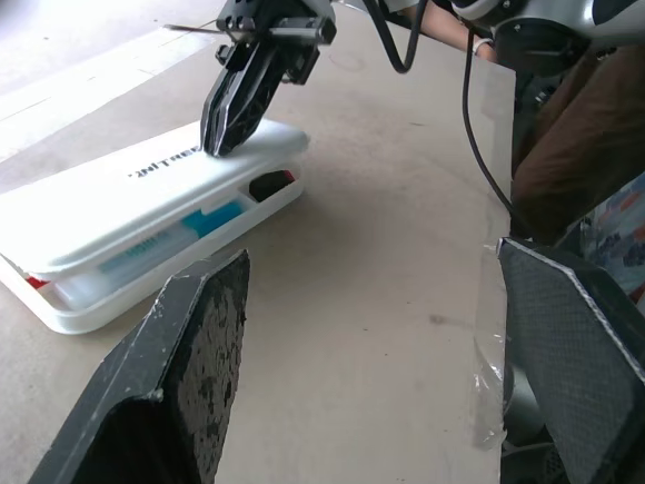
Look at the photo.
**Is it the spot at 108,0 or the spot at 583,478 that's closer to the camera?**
The spot at 583,478

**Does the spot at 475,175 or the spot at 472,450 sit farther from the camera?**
The spot at 475,175

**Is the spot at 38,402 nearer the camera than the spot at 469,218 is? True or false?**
True

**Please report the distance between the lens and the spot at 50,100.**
~34.2 centimetres

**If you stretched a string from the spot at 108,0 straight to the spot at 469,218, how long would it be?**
~46.6 centimetres

